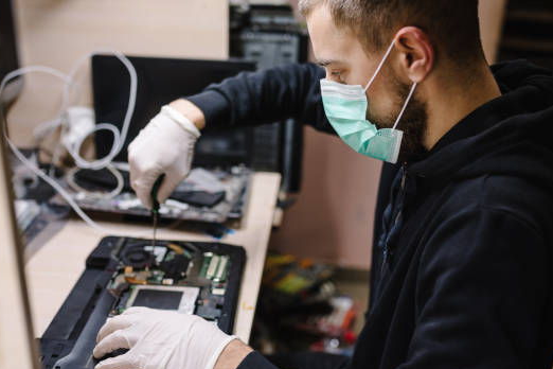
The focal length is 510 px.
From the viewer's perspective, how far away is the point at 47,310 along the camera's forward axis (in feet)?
3.26

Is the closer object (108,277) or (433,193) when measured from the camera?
(433,193)

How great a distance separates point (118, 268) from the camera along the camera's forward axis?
3.45ft

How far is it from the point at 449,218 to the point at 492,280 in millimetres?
102

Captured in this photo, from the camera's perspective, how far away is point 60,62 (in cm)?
156

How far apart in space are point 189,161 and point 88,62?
0.61m

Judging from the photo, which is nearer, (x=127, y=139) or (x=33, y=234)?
(x=33, y=234)

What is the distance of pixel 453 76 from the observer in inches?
31.8

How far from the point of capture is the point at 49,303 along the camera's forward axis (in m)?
1.01

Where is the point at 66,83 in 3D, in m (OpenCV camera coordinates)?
(-0.66, -0.32, 1.57)

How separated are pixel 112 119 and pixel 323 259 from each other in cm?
125

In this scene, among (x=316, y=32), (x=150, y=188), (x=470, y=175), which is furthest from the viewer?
(x=150, y=188)

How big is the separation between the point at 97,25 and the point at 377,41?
1.02 m

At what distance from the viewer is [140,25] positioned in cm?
151

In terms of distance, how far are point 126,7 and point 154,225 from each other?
2.23 ft

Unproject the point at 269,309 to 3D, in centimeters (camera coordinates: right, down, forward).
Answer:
(-3, 48, 198)

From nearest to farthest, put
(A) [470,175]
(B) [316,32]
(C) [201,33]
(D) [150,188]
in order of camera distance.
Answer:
(A) [470,175]
(B) [316,32]
(D) [150,188]
(C) [201,33]

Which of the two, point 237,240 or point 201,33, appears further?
point 201,33

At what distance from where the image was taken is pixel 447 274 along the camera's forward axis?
27.0 inches

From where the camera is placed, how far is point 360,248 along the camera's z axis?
91.9 inches

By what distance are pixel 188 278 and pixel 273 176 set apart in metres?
0.63

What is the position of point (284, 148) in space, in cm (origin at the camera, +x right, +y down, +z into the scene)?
(3, -11, 164)

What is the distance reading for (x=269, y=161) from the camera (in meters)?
1.63
